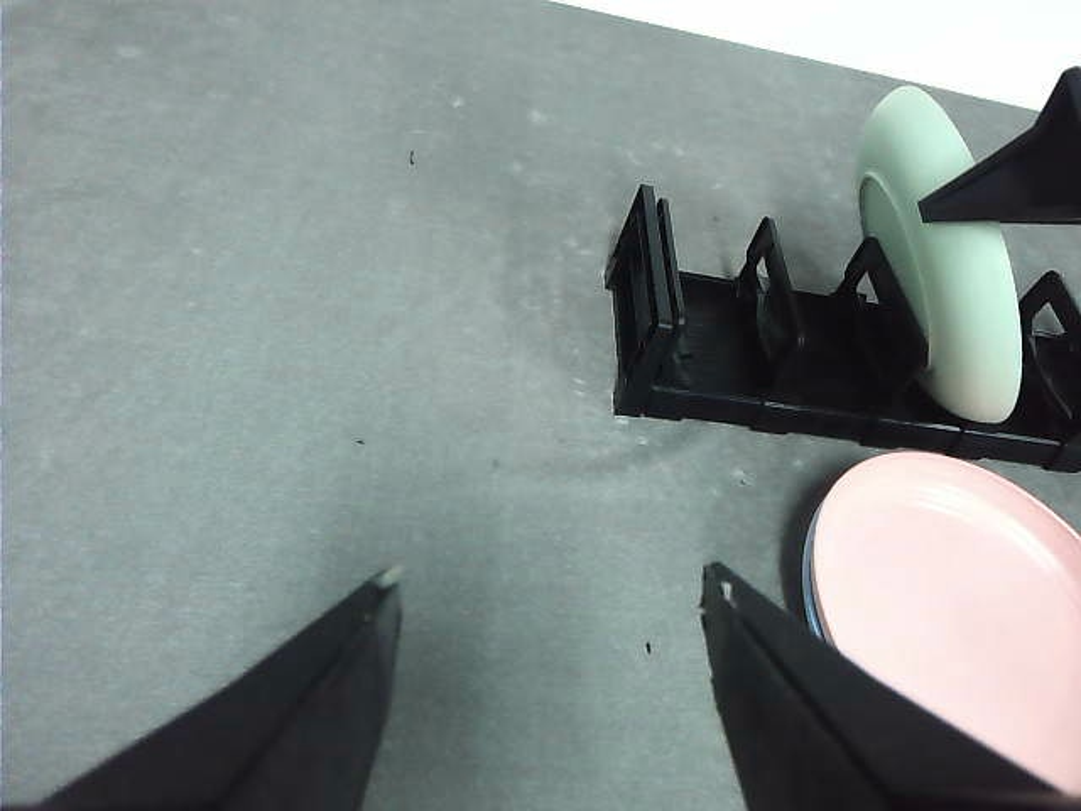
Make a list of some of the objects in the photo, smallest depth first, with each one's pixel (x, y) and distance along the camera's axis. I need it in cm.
- pink plate: [950, 583], 42.8 cm
- black dish rack: [757, 352], 48.8 cm

